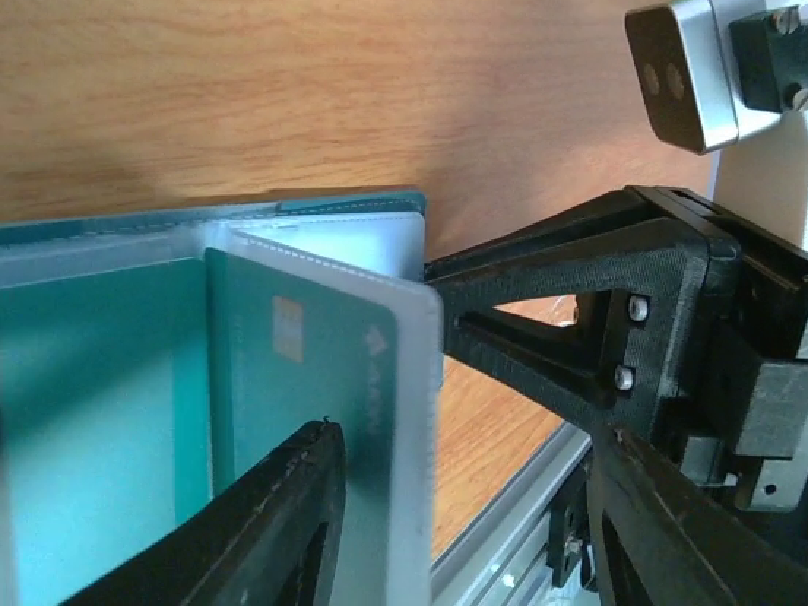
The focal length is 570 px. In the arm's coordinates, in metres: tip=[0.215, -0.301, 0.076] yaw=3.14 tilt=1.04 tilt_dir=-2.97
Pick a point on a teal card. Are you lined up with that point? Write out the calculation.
Teal card: pixel (105, 405)
Spot straight below the gripper: (268, 375)
Error right in the picture ~ -0.026 m
Error up in the picture ~ 0.002 m
Picture right, in the arm's axes = (cos(yaw), sin(yaw)) = (cos(3.14), sin(3.14)) = (-1.000, 0.002)
Picture up, in the arm's axes = (-sin(yaw), cos(yaw)) = (-0.002, -1.000)
Move = error right * picture right + error up * picture up = -0.026 * (-1.000, 0.002) + 0.002 * (-0.002, -1.000) = (0.026, -0.002) m
Goal = tip + move = (0.215, -0.301) + (0.026, -0.002) = (0.241, -0.303) m
Distance to move = sqrt(0.026**2 + (-0.002)**2) = 0.026 m
Lined up (within 0.02 m)? 0.026 >= 0.02, so no
